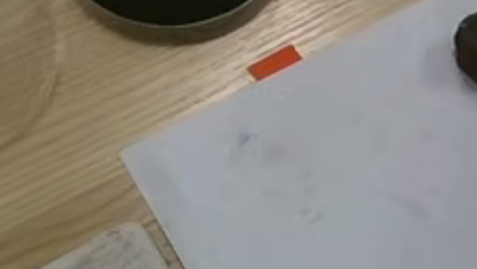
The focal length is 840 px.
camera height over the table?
approx. 26.5 cm
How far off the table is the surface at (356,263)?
approx. 0.0 cm
